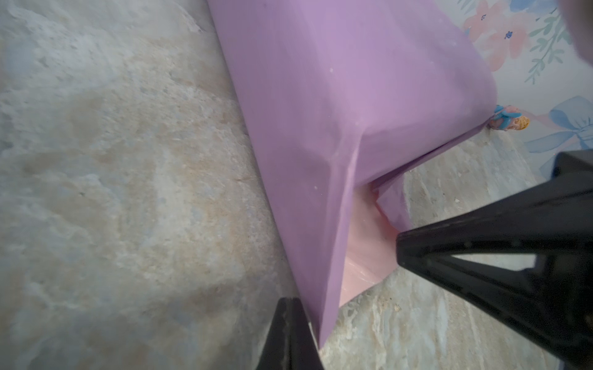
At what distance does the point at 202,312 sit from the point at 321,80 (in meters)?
0.102

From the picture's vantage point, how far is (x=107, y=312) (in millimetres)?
81

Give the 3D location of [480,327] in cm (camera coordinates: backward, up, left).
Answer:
(-18.2, -11.3, -16.6)

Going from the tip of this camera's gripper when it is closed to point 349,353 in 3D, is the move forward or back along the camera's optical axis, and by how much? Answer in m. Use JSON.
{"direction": "forward", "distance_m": 0.025}

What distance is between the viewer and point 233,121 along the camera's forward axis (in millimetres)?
134

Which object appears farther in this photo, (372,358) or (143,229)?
(372,358)

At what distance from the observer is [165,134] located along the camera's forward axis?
11.3 centimetres

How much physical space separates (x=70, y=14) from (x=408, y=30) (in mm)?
175

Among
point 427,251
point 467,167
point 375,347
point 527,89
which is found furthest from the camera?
point 527,89

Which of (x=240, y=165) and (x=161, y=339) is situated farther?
(x=240, y=165)

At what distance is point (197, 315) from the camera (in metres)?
0.093

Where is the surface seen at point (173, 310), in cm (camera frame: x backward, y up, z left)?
(-9.0, -4.9, 5.1)

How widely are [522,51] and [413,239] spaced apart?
2.037ft

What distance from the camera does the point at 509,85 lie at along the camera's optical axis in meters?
0.469

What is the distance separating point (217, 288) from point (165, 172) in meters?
0.061

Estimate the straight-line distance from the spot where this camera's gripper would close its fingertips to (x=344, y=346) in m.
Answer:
0.052

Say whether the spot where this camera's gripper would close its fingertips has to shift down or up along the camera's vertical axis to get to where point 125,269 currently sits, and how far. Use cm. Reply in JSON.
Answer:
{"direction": "up", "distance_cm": 1.9}

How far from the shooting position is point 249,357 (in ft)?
0.317

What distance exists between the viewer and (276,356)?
62 mm

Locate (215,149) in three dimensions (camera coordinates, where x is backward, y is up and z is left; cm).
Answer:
(-12.2, 2.2, 4.5)

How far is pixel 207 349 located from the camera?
0.298 ft

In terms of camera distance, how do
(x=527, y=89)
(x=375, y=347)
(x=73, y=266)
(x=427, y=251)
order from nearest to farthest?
(x=73, y=266), (x=427, y=251), (x=375, y=347), (x=527, y=89)

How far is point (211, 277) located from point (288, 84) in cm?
8.8

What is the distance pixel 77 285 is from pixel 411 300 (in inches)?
7.56

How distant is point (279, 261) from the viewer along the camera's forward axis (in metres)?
0.118

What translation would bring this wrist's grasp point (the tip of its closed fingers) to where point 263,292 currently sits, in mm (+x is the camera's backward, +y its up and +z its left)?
(-15, 0, 14)

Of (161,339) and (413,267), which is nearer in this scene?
(161,339)
